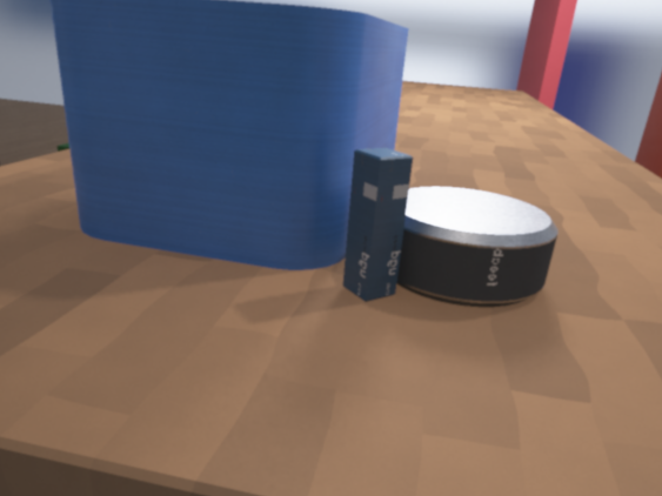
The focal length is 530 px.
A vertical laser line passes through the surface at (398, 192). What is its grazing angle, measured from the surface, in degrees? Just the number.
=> 0
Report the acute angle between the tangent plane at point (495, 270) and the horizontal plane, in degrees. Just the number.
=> 90
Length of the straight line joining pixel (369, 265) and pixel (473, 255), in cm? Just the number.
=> 4.4
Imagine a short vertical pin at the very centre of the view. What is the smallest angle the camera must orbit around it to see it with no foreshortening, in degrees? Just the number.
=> 21
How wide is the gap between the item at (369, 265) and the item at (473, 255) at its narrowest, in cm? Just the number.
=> 0.5
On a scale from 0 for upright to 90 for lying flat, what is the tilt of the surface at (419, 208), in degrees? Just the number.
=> 90
